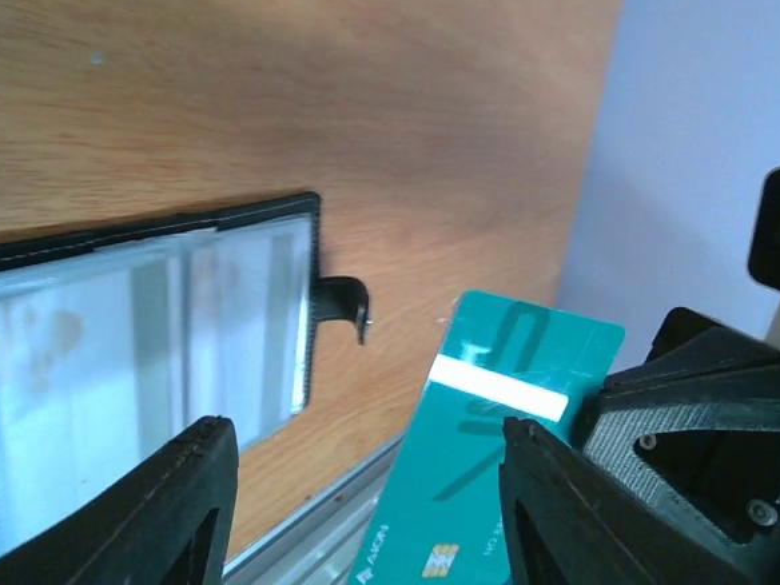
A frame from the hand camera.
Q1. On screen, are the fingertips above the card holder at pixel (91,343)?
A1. no

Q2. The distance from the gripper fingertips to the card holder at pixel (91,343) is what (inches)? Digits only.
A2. 3

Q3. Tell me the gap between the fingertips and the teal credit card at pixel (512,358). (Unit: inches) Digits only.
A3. 2

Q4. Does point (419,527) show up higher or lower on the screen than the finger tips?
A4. lower

